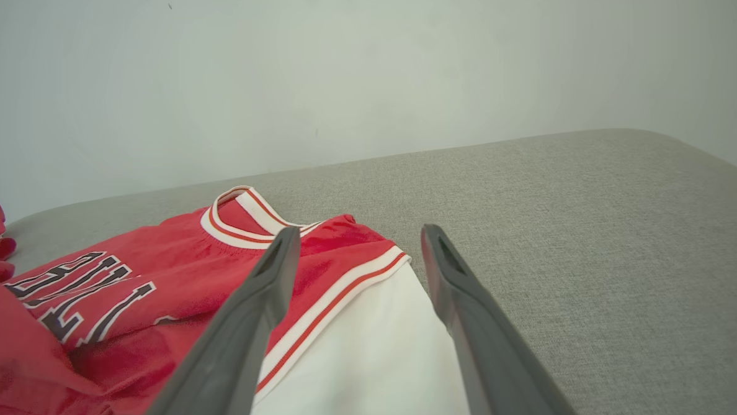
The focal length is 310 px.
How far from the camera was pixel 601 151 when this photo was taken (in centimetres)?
34.5

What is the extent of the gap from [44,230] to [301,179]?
362 millimetres

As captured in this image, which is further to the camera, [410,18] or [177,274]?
[410,18]

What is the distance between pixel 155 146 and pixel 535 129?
76.8 centimetres

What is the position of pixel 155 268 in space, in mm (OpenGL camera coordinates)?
(-158, -45, -221)

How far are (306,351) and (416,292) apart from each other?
7.7 cm

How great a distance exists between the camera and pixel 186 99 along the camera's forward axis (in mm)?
590

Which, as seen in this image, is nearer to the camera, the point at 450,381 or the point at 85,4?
the point at 450,381

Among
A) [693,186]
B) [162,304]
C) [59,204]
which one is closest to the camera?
[162,304]

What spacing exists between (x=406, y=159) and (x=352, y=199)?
0.12m

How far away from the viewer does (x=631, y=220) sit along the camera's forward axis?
23.0 centimetres

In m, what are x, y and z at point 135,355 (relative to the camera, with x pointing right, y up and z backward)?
(-0.140, -0.088, -0.174)

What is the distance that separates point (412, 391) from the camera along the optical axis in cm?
14.9

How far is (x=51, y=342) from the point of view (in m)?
0.17

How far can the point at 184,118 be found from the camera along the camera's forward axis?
1.995ft

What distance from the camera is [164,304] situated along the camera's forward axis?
0.18 m

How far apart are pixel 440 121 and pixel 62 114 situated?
2.515 ft

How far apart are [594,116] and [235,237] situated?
0.65 m

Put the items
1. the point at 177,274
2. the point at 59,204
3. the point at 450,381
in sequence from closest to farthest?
the point at 450,381
the point at 177,274
the point at 59,204

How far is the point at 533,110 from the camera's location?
56.7cm

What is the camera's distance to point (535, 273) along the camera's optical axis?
19.8 centimetres

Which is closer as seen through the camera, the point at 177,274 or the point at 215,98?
the point at 177,274

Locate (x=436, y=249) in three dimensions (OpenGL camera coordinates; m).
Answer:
(0.022, -0.013, -0.095)
